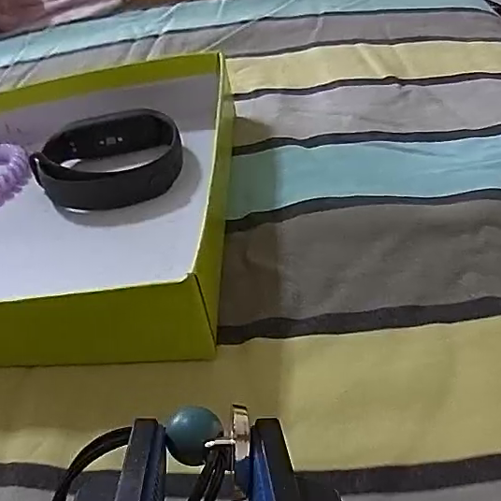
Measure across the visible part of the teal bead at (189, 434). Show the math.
Physical span ≈ 1.3 cm
Opposite edges: (175, 457), (207, 408)
Apparent span = √((207 - 175)² + (457 - 408)²) = 59 px
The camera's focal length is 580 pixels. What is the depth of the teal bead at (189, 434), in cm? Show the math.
Distance from the camera = focal length · physical span / apparent span = 580 · 1.3 / 59 = 12.8 cm
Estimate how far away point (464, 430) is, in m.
0.137
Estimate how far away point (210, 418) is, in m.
0.123
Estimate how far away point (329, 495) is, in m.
0.095
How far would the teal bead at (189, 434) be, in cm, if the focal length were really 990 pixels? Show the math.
Distance from the camera = focal length · physical span / apparent span = 990 · 1.3 / 59 = 21.8 cm
